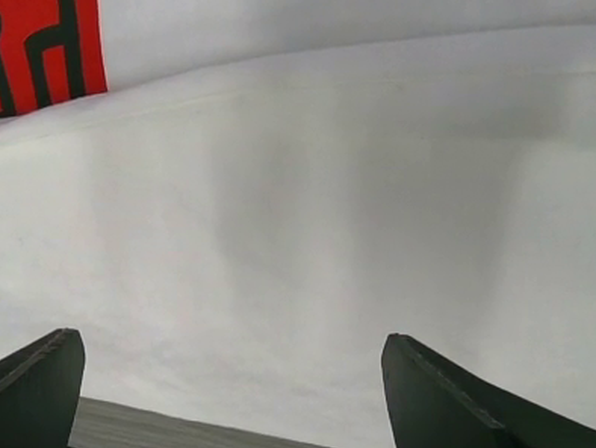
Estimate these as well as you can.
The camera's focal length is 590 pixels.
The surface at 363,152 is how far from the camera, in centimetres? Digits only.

19.2

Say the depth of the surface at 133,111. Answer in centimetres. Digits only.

21.3

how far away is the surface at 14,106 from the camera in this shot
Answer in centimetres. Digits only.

23.1

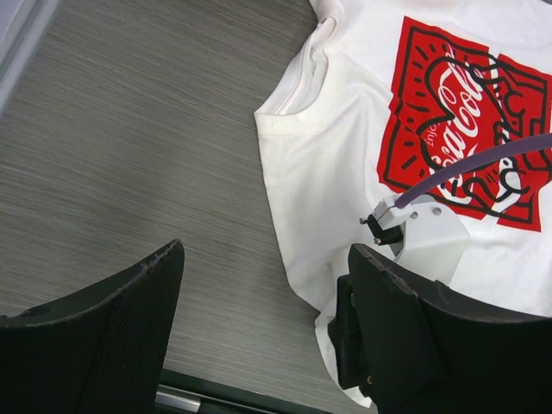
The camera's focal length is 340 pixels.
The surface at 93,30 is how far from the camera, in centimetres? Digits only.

35.9

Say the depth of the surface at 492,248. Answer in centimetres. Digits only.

43.1

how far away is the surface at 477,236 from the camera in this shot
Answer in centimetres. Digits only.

42.7

